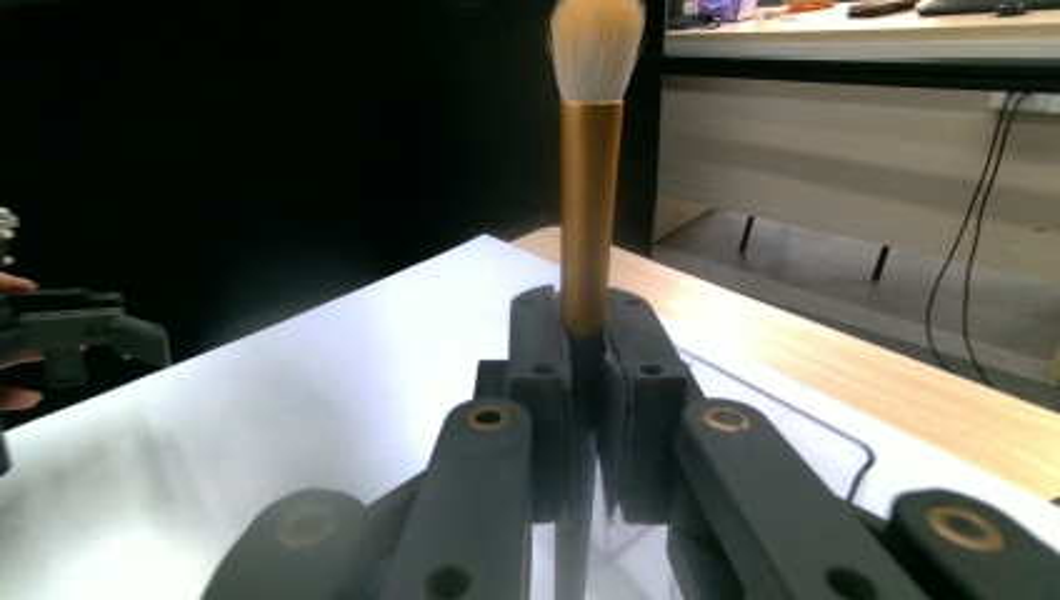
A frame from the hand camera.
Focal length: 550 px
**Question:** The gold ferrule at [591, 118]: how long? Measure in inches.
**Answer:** 1.4 in

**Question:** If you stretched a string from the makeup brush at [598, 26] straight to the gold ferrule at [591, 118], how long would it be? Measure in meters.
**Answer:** 0.012 m

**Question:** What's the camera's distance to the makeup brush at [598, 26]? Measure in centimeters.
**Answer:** 6.9 cm

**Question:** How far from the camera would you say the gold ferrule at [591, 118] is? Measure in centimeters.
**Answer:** 7.5 cm

